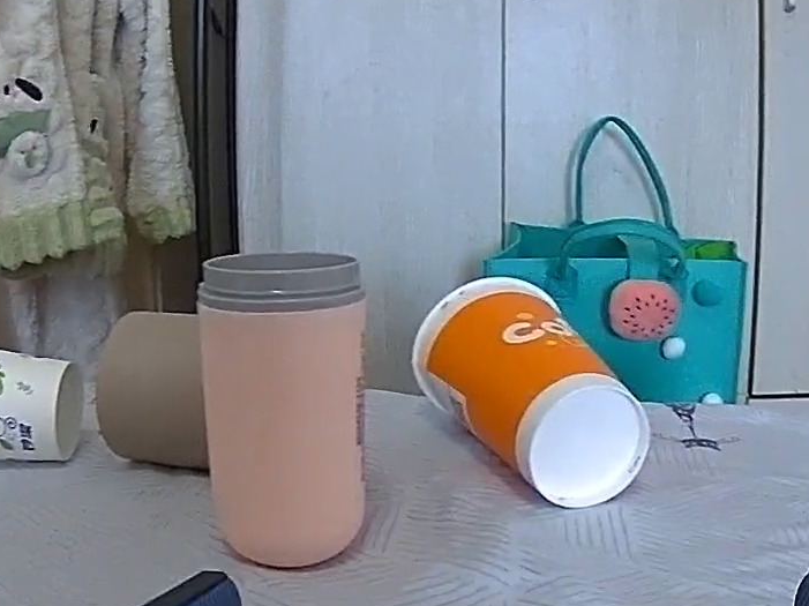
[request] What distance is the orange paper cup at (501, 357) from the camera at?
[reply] 40.5 cm
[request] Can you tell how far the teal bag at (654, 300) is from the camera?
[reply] 92.0 cm
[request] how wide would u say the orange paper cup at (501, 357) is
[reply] 6.6 cm
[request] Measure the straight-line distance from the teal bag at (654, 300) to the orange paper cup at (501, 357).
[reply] 54.5 cm
